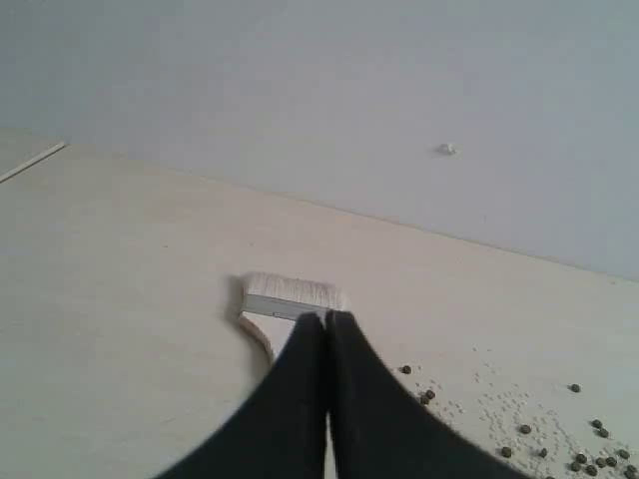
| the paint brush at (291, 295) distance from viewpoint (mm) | 503 |
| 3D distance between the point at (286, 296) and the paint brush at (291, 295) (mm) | 6 |
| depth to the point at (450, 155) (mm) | 681 |
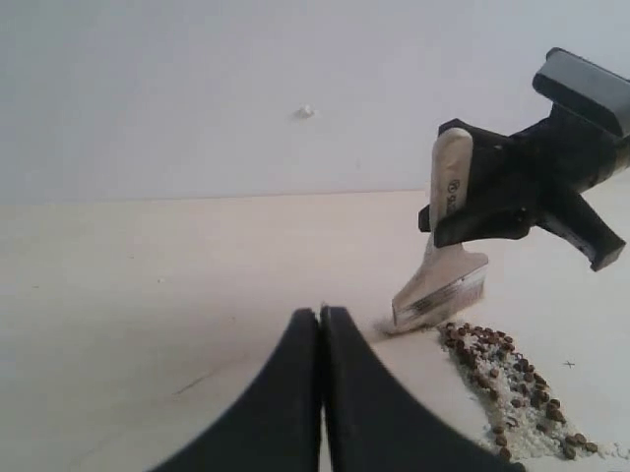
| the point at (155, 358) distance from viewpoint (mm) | 409 |
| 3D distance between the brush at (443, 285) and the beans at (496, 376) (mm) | 86 |
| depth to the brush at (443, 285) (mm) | 416 |
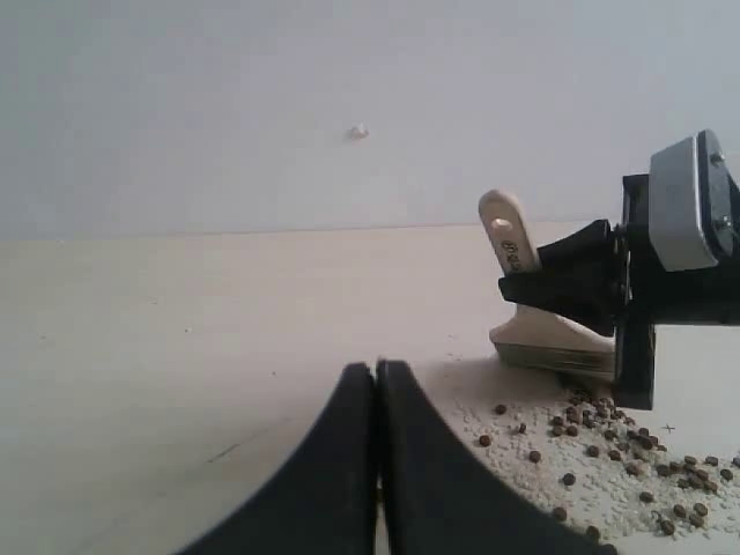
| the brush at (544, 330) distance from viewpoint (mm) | 438 |
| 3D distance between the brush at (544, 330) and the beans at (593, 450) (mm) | 90 |
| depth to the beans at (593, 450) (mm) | 404 |
